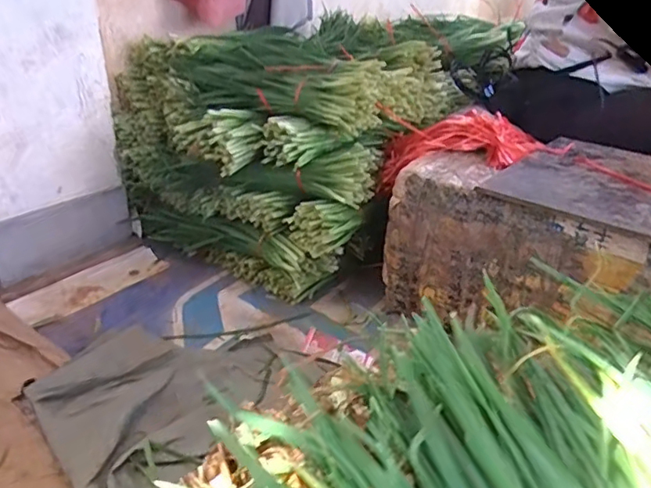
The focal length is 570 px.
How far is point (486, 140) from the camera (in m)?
1.018
